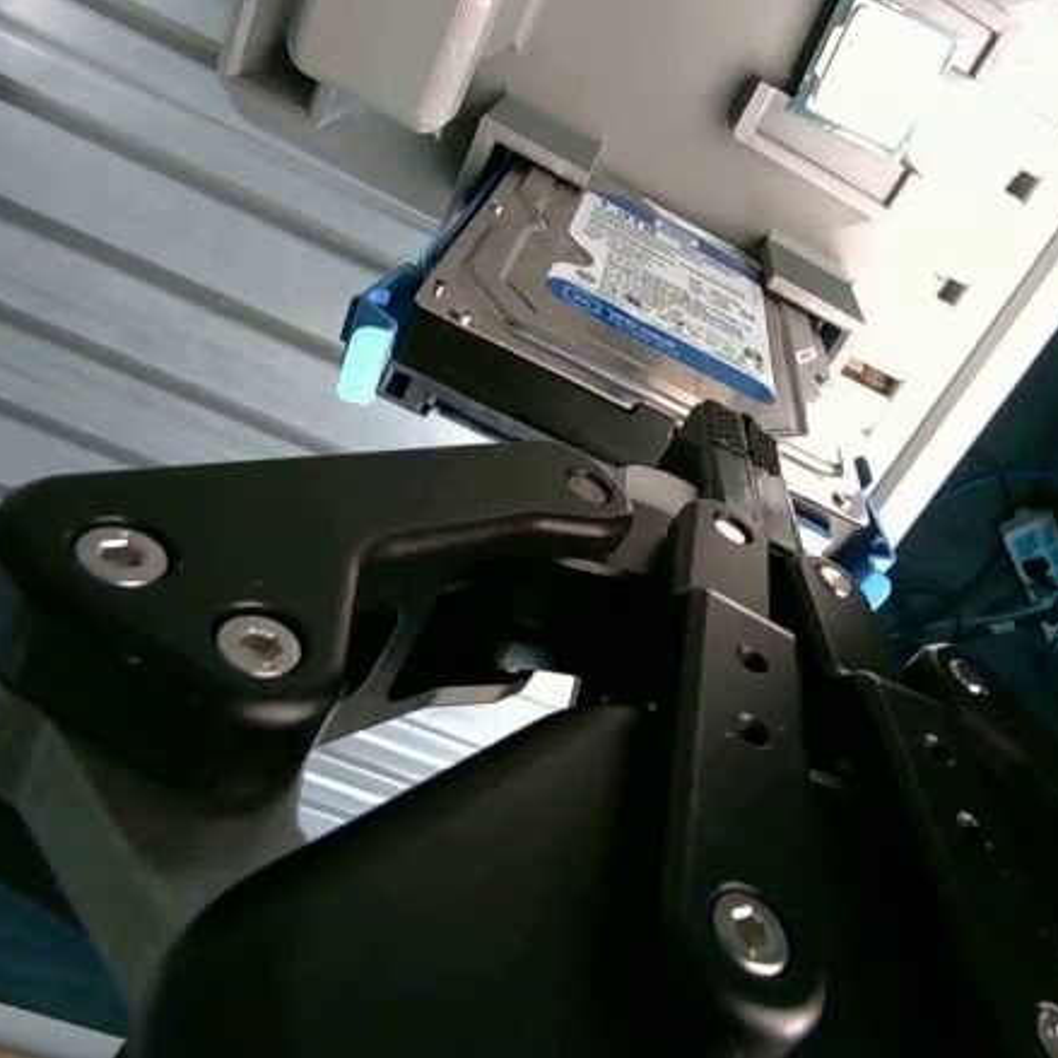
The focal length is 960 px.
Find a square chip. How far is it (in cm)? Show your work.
Location: (885, 68)
Opposite edges: (817, 44), (929, 100)
Size in pixels = √((929 − 817)² + (100 − 44)²) = 125 px
Real size ≈ 3.7 cm
Depth = focal length × real size / size in pixels = 960 × 3.7 / 125 = 28.4 cm
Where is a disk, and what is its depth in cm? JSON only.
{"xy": [622, 285], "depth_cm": 22.9}
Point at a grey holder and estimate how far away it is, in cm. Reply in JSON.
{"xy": [381, 32], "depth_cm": 16.0}
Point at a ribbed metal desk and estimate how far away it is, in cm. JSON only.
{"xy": [140, 275], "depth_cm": 33.4}
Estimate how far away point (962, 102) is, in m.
0.29
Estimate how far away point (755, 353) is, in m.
0.24
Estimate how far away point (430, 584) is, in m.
0.10
